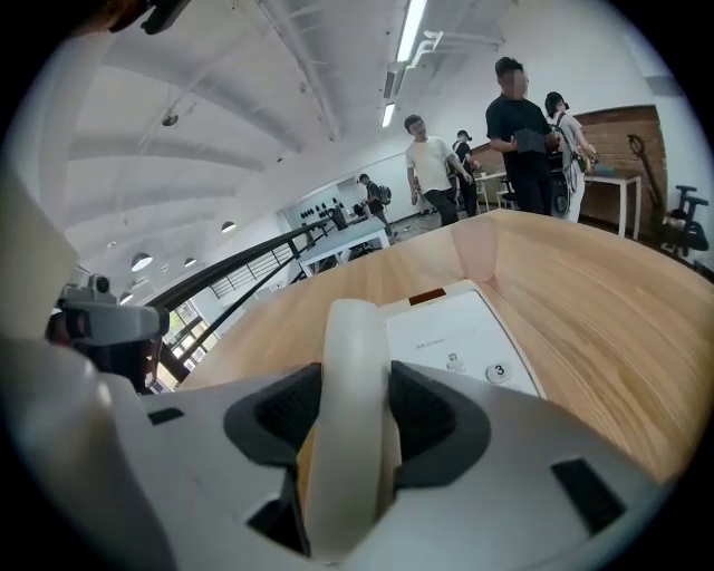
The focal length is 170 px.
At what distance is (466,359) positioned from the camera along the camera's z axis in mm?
109

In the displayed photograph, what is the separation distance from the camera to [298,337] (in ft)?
1.106

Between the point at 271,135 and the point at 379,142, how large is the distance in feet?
10.646

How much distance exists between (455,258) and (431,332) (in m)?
0.292

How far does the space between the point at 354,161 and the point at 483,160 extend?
12.273 feet

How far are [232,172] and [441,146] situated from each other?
5.488 meters

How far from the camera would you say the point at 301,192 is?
208.55 inches

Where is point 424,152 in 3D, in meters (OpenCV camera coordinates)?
(0.741, -1.406, 1.506)

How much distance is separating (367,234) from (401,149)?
16.912ft

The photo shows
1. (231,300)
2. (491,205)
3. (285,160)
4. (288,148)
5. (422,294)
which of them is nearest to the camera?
(422,294)

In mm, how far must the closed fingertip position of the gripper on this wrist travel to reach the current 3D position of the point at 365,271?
417

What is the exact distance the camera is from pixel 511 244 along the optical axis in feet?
0.983

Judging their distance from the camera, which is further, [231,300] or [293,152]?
[231,300]

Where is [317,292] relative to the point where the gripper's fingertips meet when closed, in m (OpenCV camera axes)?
(-0.117, -0.015, 0.415)

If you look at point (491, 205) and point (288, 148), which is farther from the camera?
point (288, 148)

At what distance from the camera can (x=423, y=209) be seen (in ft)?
16.834

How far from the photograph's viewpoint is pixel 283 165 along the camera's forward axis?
482.6cm

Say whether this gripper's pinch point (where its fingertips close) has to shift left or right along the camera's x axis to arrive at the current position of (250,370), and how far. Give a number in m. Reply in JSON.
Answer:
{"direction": "left", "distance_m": 0.211}

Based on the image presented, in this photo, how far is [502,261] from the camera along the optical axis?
10.50 inches

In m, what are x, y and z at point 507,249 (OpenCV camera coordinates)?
(0.330, -0.069, 0.294)

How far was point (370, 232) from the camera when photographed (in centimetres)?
126.5

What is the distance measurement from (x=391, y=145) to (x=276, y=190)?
4.162m

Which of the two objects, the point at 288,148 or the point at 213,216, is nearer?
the point at 288,148

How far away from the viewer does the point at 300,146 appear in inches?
173.94

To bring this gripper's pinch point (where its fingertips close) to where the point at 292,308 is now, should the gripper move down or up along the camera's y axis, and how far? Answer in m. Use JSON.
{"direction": "down", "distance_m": 0.031}

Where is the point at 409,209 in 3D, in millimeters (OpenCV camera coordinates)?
(1773, -2385, 5219)

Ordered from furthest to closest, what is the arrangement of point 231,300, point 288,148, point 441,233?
point 231,300 > point 288,148 > point 441,233
